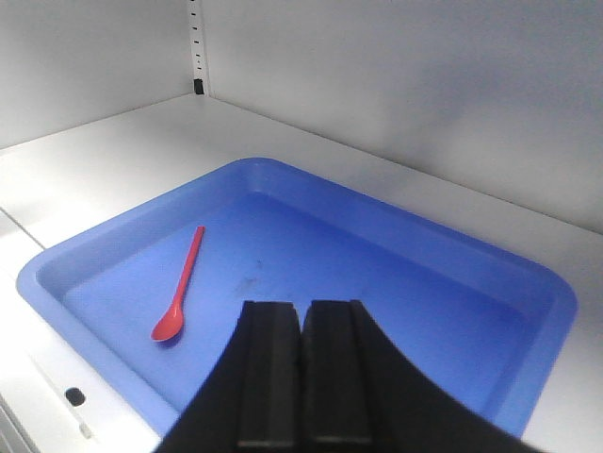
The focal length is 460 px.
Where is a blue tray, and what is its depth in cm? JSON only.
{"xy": [480, 316], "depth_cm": 33.8}
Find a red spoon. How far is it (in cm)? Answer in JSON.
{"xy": [168, 326], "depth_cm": 32.2}
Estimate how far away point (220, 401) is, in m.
0.08
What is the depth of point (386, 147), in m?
0.56
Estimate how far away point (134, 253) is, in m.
0.39
